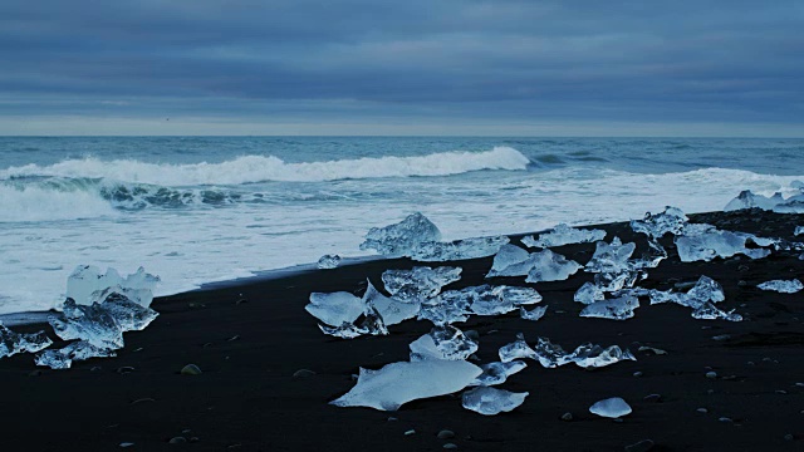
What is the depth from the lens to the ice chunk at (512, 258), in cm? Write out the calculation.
Edge pixels: (492, 260), (532, 260)
Real span across the line of sight ~ 29.5 cm
Span in pixels = 532 - 492 = 40 px
Focal length ~ 810 px
Distance from the camera = focal length * real span / span in pixels = 810 * 29.5 / 40 = 597.4 cm
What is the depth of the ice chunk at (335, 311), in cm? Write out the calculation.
Edge pixels: (305, 309), (365, 306)
Real span across the line of sight ~ 32.2 cm
Span in pixels = sqrt((365 - 305)**2 + (309 - 306)**2) = 60 px
Distance from the camera = focal length * real span / span in pixels = 810 * 32.2 / 60 = 434.7 cm
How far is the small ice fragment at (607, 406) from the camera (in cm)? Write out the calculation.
Edge pixels: (588, 409), (632, 409)
Real span across the line of sight ~ 14.4 cm
Span in pixels = 632 - 588 = 44 px
Distance from the camera = focal length * real span / span in pixels = 810 * 14.4 / 44 = 265.1 cm
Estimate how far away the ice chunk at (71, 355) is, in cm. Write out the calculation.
Edge pixels: (36, 364), (108, 346)
Real span across the line of sight ~ 34.4 cm
Span in pixels = sqrt((108 - 36)**2 + (364 - 346)**2) = 74 px
Distance from the camera = focal length * real span / span in pixels = 810 * 34.4 / 74 = 376.5 cm
